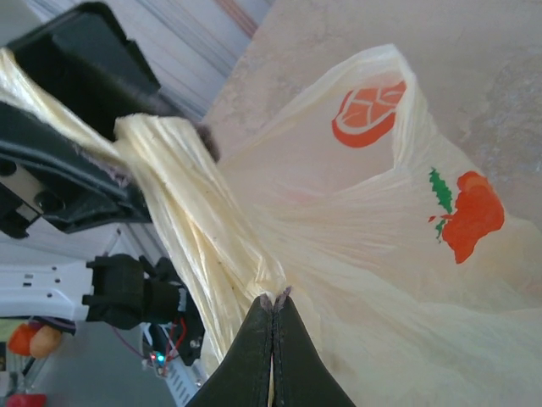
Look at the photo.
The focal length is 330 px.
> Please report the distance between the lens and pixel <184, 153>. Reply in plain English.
Pixel <184, 153> sits about 11.0 centimeters away.
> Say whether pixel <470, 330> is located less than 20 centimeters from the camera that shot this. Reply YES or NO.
NO
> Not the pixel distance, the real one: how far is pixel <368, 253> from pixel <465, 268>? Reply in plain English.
roughly 8.6 centimeters
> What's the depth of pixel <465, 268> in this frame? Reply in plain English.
It's about 29.0 centimeters away.
